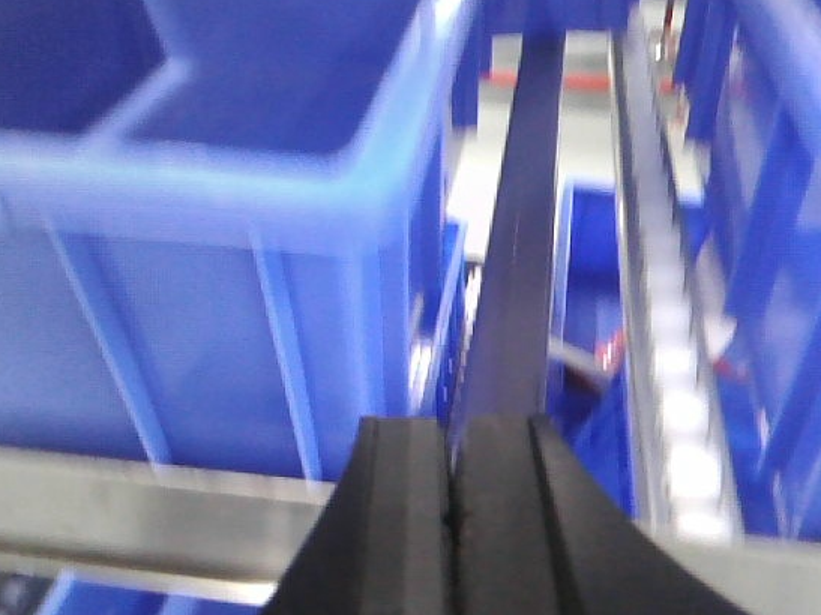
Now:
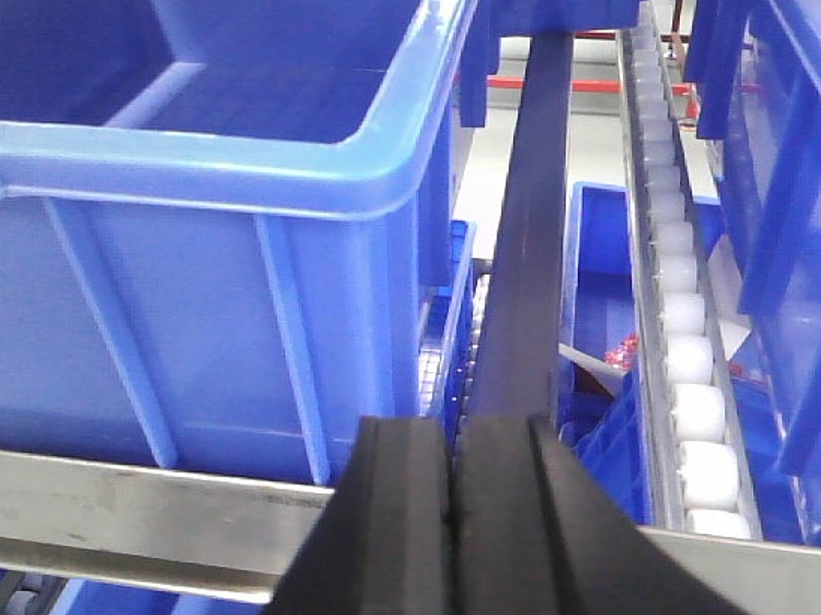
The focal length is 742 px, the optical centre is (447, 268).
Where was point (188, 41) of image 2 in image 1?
[181, 42]
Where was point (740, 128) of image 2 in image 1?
[728, 135]
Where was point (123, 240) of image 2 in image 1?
[121, 255]
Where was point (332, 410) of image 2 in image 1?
[326, 417]
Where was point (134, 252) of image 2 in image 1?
[131, 266]
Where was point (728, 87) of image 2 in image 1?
[716, 95]
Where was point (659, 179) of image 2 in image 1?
[647, 185]
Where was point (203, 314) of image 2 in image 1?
[199, 325]
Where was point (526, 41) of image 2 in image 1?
[517, 36]
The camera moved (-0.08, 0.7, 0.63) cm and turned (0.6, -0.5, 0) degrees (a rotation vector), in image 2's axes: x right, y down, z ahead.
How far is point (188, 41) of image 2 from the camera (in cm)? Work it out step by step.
Match in image 1: (181, 42)
Lens distortion: small
Corrected for the turn = (181, 42) rotated by (-0.6, 0.5, 0) degrees = (189, 51)
Shift in y = 51 - 41 = 10 px
Pixels from centre = 51 - 268 = -217 px
Depth = (focal length * move down - pixels from centre * move ahead) / shift = (742 * 0.7 - (-217) * 0.63) / 10 = (519.4 - (-136.71)) / 10 = 656.11 / 10 = 65.6 cm
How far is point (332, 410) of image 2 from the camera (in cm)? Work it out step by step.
Match in image 1: (326, 417)
Lens distortion: small
Corrected for the turn = (326, 417) rotated by (-0.6, 0.5, 0) degrees = (332, 425)
Shift in y = 425 - 410 = 15 px
Pixels from centre = 425 - 268 = 157 px
Depth = (focal length * move down - pixels from centre * move ahead) / shift = (742 * 0.7 - 157 * 0.63) / 15 = (519.4 - 98.91) / 15 = 420.49 / 15 = 28.0 cm
